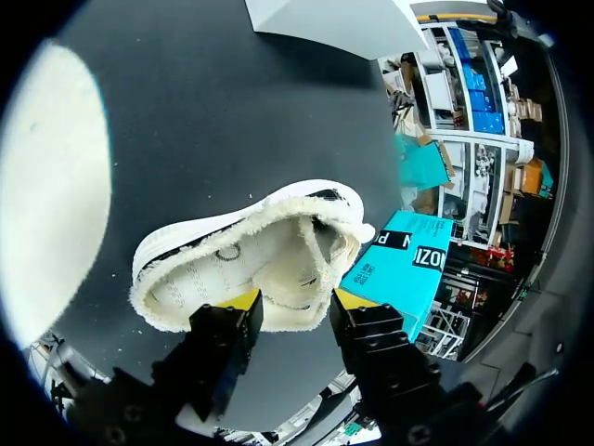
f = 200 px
(1) Measure how far the pale shoe at column 241, row 265 and the spot at pixel column 282, row 373 are from each other. Measure in cm.
Solution: 26.3 cm
(2) Could you work out the distance between the spot at pixel column 447, row 294 and the spot at pixel column 463, row 268? Measure in cm.
Solution: 213.0 cm
(3) Which object, the spot at pixel column 210, row 255 or the spot at pixel column 463, row 268, has more distance to the camera?
Solution: The spot at pixel column 463, row 268
